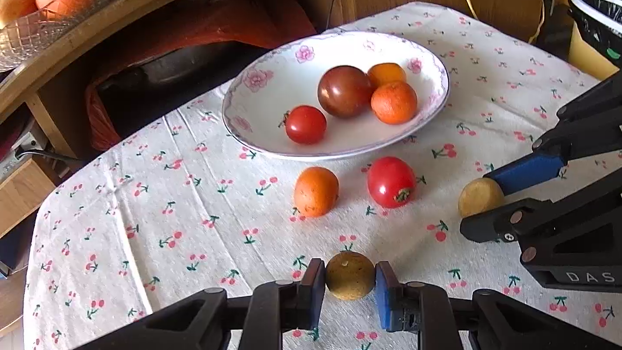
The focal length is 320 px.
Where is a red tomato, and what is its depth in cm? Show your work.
Location: (305, 124)
Opposite edges: (285, 121), (326, 129)
Span in pixels = sqrt((326 - 285)^2 + (129 - 121)^2) = 42 px
True span ≈ 2.9 cm
Depth = focal length * true span / span in pixels = 320 * 2.9 / 42 = 22.1 cm
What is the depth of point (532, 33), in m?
0.53
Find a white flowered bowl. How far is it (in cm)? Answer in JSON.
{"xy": [261, 86], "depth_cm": 27.7}
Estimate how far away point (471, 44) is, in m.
0.32
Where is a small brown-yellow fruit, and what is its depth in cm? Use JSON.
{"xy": [350, 276], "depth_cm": 14.2}
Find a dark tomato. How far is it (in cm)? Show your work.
Location: (345, 92)
Opposite edges: (318, 86), (370, 97)
Span in pixels = sqrt((370 - 318)^2 + (97 - 86)^2) = 53 px
True span ≈ 3.9 cm
Depth = focal length * true span / span in pixels = 320 * 3.9 / 53 = 23.5 cm
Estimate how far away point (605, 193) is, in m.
0.09
